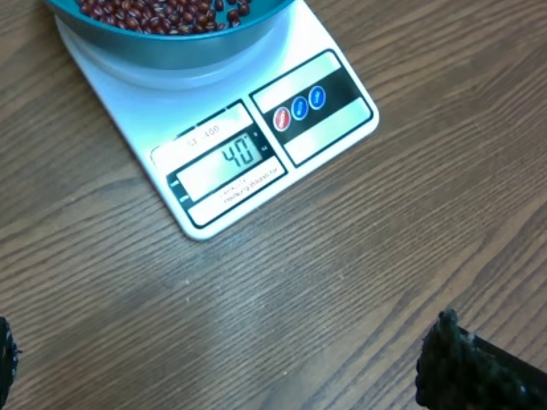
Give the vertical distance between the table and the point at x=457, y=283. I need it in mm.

~0 mm

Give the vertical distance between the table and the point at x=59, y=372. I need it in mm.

~0 mm

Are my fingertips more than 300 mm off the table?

no

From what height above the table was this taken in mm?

~271 mm

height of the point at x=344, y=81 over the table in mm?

~19 mm

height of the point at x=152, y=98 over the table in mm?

~23 mm

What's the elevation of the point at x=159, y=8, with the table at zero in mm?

~49 mm

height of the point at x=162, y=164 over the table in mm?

~20 mm

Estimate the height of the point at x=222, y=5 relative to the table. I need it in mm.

~45 mm

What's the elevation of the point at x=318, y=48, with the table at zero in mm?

~22 mm

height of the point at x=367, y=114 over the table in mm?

~16 mm

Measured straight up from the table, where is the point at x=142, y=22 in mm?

~49 mm

